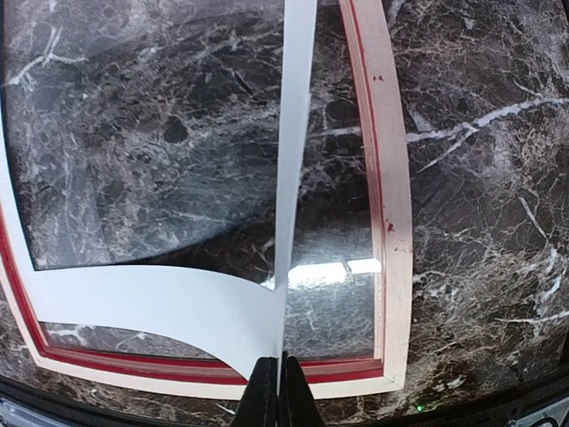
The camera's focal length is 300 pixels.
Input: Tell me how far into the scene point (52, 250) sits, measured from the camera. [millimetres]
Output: Roughly 203 mm.
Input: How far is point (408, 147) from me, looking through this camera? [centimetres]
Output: Around 15.8 cm.
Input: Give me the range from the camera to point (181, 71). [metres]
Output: Its depth is about 0.162 m.
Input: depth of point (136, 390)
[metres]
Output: It's 0.224 m away.
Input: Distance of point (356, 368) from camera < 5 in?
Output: No.
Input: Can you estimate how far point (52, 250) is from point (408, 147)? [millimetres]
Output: ~271 mm
